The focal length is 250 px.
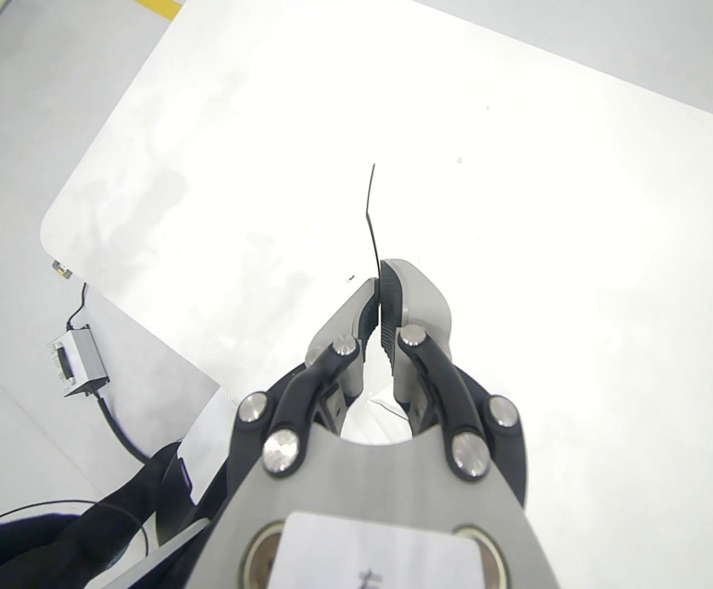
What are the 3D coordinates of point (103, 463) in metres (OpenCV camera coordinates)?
(-1.192, 0.815, 1.070)

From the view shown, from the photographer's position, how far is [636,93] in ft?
0.983

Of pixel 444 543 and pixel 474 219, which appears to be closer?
pixel 444 543

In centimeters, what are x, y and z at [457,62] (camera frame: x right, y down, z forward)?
(10.7, -28.6, 33.3)

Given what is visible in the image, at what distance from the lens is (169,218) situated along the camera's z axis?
0.366 m

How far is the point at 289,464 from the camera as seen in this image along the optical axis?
2.17 inches

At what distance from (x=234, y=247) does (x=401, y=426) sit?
323mm

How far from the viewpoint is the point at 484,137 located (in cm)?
32.0

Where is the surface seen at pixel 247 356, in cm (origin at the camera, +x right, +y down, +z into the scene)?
(-17.3, 10.8, 32.8)

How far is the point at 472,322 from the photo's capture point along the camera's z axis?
0.299 m

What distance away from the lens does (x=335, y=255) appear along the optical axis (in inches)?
12.98

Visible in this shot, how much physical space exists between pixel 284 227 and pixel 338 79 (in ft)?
0.750

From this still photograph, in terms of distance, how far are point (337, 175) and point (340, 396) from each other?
317mm

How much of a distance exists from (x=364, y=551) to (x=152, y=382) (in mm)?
1474

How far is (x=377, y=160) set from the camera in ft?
1.105

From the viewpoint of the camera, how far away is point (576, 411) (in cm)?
27.5

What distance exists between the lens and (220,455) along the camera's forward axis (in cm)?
63.1

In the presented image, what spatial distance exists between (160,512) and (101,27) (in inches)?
90.29

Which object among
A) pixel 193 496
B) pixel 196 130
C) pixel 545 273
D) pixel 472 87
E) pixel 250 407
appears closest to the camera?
pixel 250 407

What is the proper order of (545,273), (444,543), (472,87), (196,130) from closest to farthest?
(444,543), (545,273), (472,87), (196,130)

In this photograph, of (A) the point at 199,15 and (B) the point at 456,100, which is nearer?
(B) the point at 456,100

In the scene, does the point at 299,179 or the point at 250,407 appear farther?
the point at 299,179

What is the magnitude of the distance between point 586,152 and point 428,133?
0.634 feet
